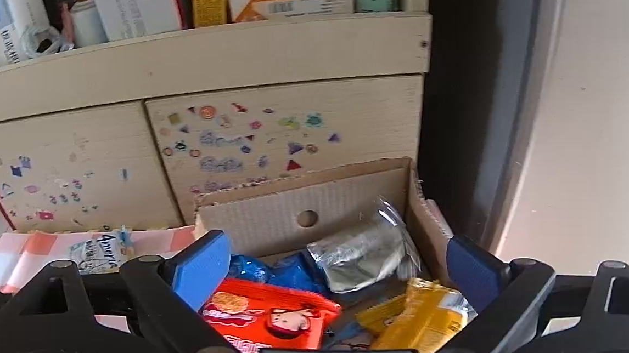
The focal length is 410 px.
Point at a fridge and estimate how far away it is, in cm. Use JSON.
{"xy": [624, 98], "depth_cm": 28.5}
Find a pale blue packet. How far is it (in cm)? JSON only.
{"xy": [100, 252], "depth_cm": 35.9}
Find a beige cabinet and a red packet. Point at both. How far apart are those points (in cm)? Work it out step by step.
Beige cabinet: at (240, 142), depth ≈ 38.5 cm
Red packet: at (268, 318), depth ≈ 23.7 cm
Difference in the image plane ≈ 12.1 cm
Depth difference = 38.5 - 23.7 = 14.8 cm
Total distance = √(difference in the image plane² + depth difference²) = √(12.1² + 14.8²) = 19.1 cm
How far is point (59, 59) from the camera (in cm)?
30.9
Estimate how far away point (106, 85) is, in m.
0.332
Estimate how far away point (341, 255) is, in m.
0.322
